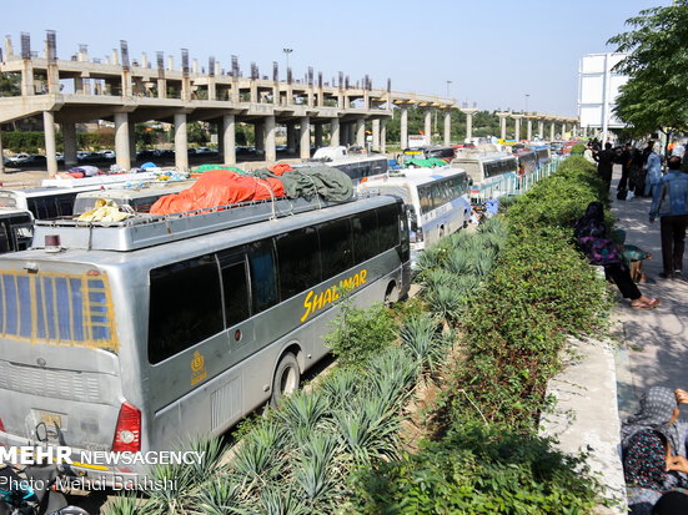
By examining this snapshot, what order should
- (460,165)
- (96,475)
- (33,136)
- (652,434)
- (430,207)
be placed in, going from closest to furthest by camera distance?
1. (652,434)
2. (96,475)
3. (430,207)
4. (460,165)
5. (33,136)

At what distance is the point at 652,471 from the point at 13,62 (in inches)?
1895

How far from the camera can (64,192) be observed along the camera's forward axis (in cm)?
1792

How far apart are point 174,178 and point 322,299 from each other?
46.0 feet

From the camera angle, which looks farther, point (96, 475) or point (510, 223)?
point (510, 223)

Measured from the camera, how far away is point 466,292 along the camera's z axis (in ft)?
33.3

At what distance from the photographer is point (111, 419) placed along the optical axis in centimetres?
532

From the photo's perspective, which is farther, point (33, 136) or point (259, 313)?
point (33, 136)

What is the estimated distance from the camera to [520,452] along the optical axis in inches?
135

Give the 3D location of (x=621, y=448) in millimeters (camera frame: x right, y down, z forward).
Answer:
(1924, 1326, 4328)

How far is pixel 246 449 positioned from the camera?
504 centimetres

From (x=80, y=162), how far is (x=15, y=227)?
47.1 meters

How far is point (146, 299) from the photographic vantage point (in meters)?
5.41

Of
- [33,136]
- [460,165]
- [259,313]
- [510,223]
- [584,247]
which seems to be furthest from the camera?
[33,136]

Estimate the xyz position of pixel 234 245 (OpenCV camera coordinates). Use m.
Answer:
(-1.18, -0.13, 6.80)

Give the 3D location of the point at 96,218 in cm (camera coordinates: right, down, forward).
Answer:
(-233, -37, 600)

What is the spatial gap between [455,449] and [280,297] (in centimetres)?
439

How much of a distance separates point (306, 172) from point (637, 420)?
619 cm

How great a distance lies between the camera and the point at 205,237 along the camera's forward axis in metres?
6.69

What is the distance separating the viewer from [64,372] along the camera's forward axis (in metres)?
5.42

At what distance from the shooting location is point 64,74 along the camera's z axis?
161 ft

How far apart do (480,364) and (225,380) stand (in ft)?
8.76

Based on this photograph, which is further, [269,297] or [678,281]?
[678,281]
